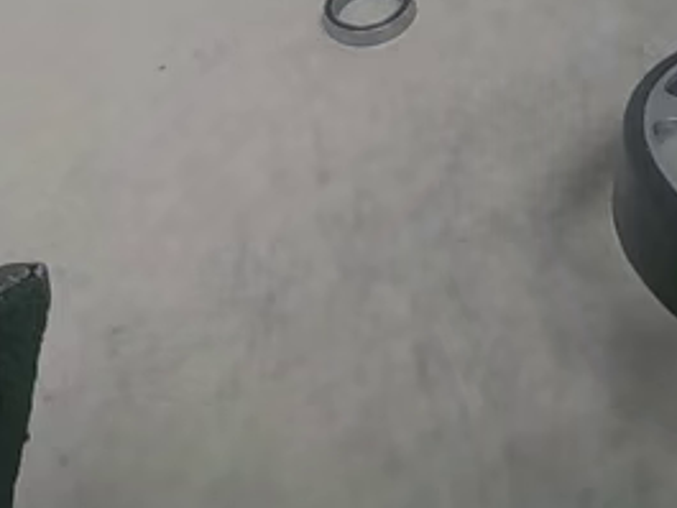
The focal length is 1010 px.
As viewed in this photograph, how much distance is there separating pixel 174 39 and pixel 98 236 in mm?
59

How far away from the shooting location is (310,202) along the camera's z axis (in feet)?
0.630

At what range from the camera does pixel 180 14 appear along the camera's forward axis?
0.779 feet

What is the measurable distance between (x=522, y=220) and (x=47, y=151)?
0.104 metres

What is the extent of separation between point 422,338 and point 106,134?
0.293 feet

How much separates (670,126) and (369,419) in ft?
0.209

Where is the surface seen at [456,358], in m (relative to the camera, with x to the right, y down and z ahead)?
(0.019, 0.017, 0.165)

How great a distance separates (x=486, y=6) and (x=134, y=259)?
9.3cm

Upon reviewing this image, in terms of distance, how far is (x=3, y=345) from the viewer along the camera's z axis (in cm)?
8.9

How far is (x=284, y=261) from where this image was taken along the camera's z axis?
185 mm

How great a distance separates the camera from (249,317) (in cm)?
17.8

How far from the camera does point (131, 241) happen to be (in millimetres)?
195

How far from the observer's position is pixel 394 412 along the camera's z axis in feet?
0.528

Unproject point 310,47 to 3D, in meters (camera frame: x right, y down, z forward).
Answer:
(-0.006, -0.046, 0.221)

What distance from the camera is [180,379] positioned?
0.173 m

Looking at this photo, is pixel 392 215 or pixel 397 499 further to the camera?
pixel 392 215

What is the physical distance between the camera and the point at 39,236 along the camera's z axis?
200 millimetres

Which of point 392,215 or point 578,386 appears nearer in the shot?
point 578,386

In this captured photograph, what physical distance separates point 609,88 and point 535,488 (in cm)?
8.3

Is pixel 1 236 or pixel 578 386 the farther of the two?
pixel 1 236

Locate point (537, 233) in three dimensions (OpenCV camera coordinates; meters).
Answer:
(0.034, -0.004, 0.176)
